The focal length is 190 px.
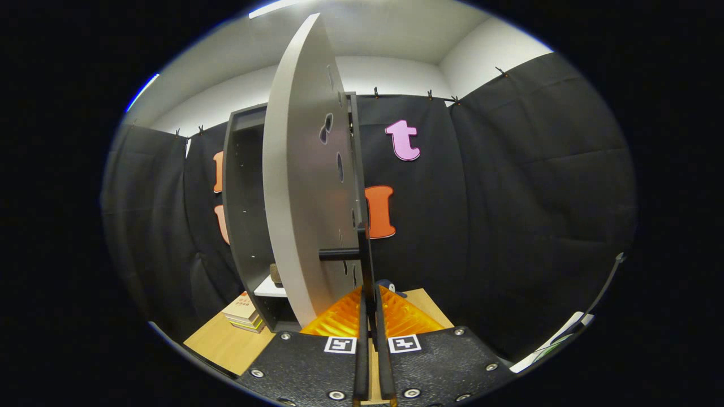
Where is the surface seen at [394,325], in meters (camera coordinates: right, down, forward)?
(0.015, 0.070, 0.080)

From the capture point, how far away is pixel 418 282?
95.8cm

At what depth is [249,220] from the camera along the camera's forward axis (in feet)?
1.576

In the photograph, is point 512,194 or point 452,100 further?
point 452,100

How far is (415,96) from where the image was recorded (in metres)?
0.907

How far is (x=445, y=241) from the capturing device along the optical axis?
0.955 metres

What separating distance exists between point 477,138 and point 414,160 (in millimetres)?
433

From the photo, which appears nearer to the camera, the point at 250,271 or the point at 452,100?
the point at 250,271

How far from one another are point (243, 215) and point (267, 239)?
175 mm

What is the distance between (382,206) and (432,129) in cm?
59.2

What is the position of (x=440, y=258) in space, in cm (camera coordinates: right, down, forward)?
(41.4, 30.8, 95.8)

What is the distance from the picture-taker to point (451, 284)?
3.179ft

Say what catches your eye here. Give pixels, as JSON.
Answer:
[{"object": "bench", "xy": [223, 345]}, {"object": "ceiling strip", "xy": [271, 8]}]

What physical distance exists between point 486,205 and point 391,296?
101.7 cm

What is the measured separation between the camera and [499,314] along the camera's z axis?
0.711 m

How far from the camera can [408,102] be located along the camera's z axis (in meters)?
0.906

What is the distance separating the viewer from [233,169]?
40.1 centimetres

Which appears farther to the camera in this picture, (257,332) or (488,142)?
(488,142)
